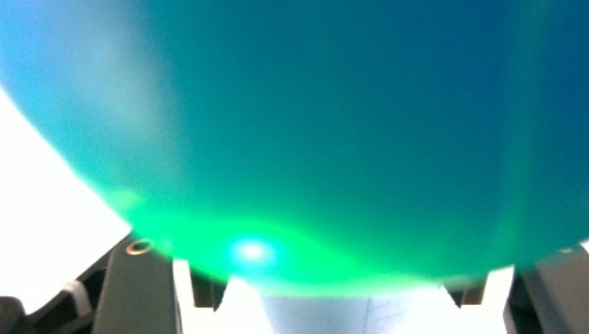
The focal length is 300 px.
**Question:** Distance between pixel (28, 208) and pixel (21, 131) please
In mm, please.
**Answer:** ~94 mm

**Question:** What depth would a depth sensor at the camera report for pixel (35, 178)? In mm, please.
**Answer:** ~214 mm

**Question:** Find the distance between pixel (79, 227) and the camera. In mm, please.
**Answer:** ~184 mm

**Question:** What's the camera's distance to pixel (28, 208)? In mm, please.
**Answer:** ~198 mm

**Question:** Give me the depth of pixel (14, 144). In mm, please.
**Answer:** ~241 mm

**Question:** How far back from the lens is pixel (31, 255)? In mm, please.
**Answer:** ~176 mm

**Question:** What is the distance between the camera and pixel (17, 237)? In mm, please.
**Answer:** ~184 mm

